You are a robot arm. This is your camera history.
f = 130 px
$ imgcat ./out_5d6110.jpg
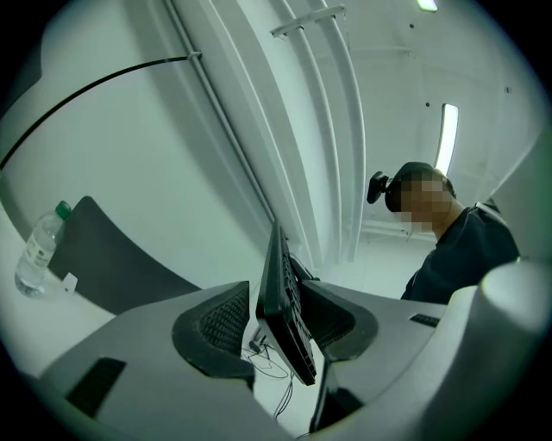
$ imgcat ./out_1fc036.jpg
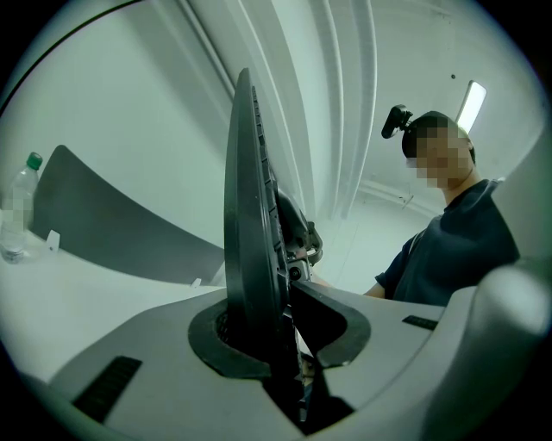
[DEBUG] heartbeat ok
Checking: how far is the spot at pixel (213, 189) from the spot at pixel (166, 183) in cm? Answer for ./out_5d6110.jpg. ~27.5 cm
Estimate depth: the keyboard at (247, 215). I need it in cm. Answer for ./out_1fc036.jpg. ~8.8 cm
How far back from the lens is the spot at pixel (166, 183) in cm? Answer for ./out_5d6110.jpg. ~51.8 cm
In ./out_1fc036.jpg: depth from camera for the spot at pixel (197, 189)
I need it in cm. ~65.9 cm
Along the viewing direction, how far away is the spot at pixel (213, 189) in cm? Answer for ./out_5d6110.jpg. ~74.9 cm
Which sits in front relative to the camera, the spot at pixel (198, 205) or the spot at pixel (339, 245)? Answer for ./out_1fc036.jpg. the spot at pixel (198, 205)
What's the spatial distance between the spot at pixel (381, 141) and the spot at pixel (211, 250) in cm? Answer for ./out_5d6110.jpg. ~202.5 cm
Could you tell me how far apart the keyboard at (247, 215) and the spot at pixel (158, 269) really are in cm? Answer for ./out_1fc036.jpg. ~59.1 cm
